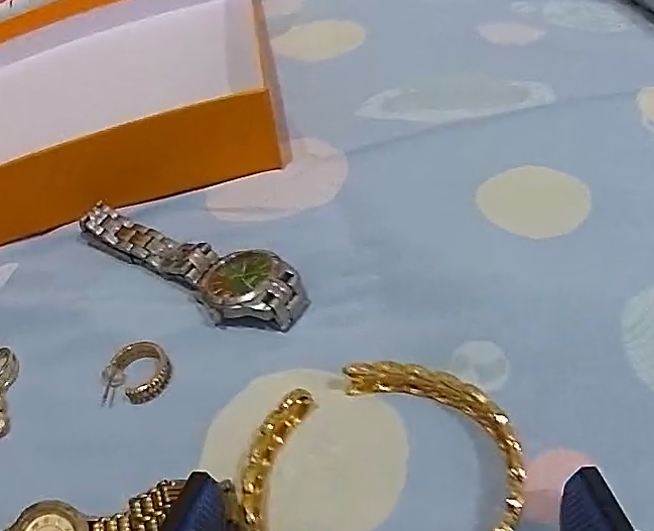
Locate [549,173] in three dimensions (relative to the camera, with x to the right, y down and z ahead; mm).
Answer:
(71, -31, 191)

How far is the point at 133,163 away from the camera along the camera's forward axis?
0.658 ft

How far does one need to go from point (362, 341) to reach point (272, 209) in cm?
6.2

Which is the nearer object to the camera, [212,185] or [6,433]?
[6,433]

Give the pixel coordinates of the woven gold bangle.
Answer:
(390, 488)

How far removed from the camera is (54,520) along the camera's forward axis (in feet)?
0.415

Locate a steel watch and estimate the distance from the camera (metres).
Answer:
[209, 266], 0.177 metres

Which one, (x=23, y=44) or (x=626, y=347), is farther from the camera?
(x=23, y=44)

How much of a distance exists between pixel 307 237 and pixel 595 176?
0.094m

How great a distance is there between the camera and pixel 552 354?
14.3 centimetres

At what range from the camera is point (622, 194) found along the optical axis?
179 millimetres

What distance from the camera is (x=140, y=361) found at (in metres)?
0.162

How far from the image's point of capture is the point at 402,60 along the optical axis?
261mm

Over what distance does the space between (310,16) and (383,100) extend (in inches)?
4.24

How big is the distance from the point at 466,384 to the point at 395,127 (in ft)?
0.373

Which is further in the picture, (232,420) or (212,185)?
(212,185)

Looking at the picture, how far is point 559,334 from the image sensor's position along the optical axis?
146 millimetres

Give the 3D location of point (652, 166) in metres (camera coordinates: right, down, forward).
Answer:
(0.108, -0.035, 0.188)

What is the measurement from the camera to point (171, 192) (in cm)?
21.0
